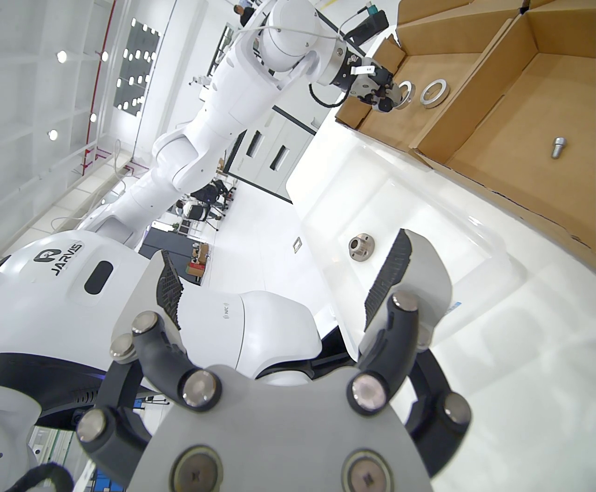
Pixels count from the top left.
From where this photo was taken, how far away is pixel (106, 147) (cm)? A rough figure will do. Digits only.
560

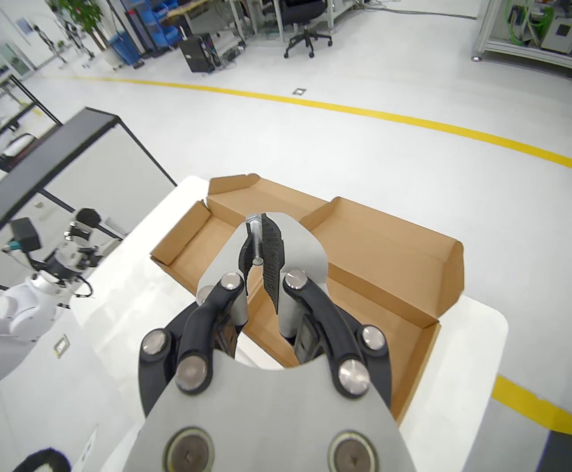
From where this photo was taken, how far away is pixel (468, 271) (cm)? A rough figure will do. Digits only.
105

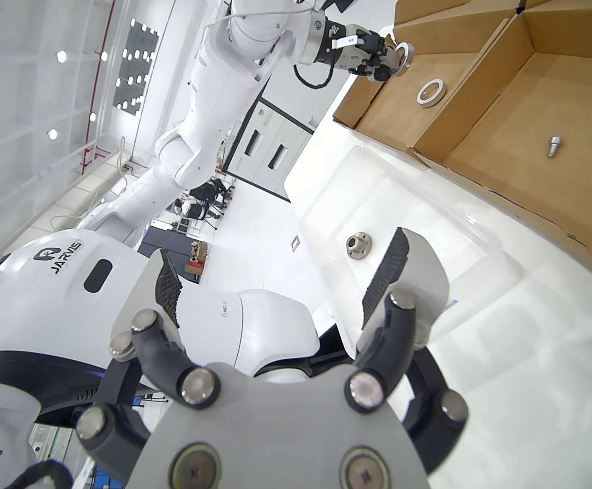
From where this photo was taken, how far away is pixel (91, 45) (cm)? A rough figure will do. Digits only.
416

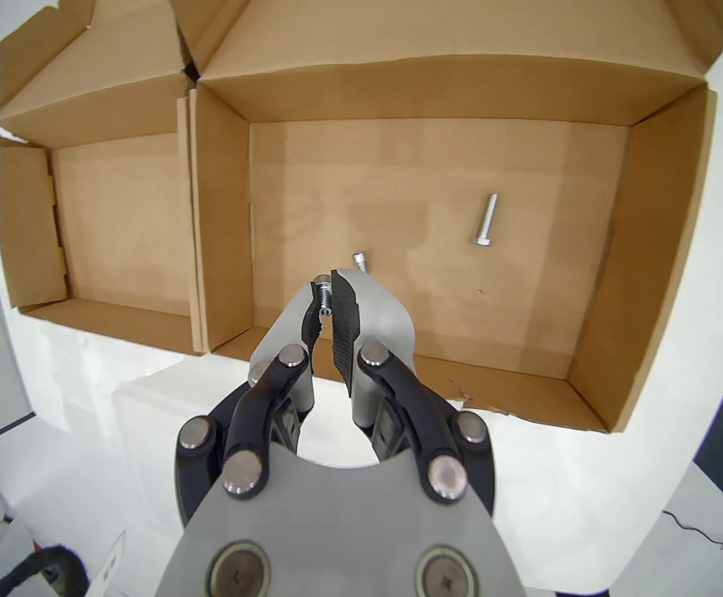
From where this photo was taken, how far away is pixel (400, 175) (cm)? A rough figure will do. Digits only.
23

